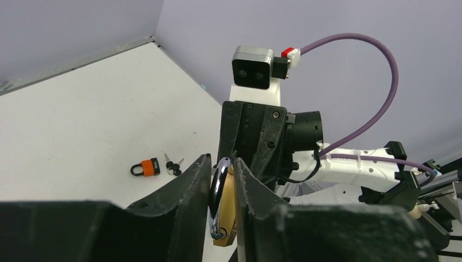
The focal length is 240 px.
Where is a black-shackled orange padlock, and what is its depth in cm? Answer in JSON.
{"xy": [150, 166], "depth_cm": 63.1}
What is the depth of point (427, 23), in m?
0.55
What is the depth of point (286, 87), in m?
0.78
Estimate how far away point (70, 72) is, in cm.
69.0
